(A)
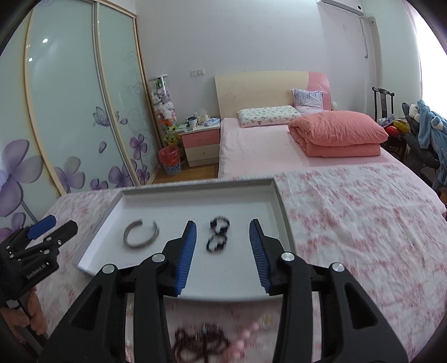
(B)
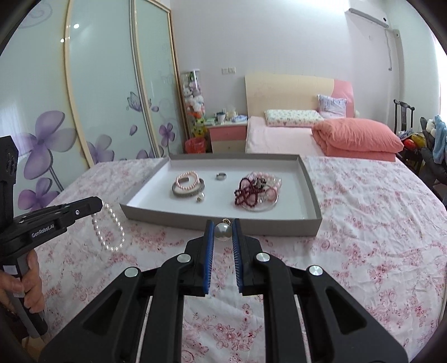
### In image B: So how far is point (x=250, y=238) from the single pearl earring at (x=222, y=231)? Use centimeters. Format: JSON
{"result_cm": 3}

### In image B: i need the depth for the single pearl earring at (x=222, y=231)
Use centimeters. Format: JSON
{"result_cm": 12}

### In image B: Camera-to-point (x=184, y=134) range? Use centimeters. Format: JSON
{"result_cm": 234}

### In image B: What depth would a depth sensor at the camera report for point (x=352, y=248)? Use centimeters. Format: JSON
{"result_cm": 18}

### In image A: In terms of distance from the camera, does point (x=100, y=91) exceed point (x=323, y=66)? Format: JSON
{"result": false}

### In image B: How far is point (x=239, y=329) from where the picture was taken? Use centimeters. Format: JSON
{"result_cm": 12}

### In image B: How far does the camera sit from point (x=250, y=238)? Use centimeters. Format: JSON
{"result_cm": 10}

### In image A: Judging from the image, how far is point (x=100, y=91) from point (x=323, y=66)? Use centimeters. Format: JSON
{"result_cm": 259}

